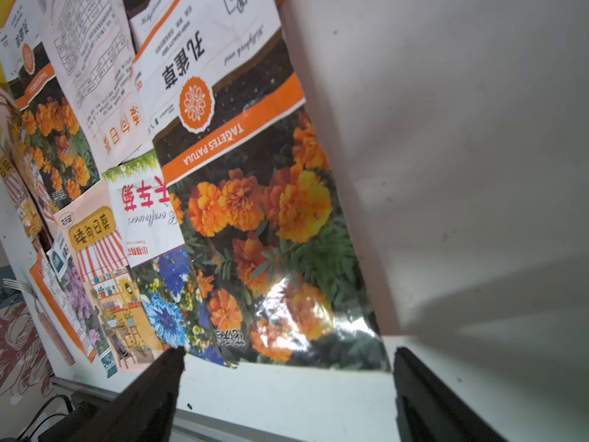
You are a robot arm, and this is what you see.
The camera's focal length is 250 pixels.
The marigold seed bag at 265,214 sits 11 centimeters from the camera.
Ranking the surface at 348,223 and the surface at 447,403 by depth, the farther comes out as the surface at 348,223.
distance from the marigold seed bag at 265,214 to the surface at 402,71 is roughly 7 centimeters
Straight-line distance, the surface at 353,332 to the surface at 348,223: 4 centimeters.
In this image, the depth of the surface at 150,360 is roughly 24 centimeters.
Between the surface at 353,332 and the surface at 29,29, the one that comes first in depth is the surface at 353,332.
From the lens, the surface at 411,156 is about 9 centimeters away.
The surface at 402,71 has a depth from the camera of 8 centimeters.
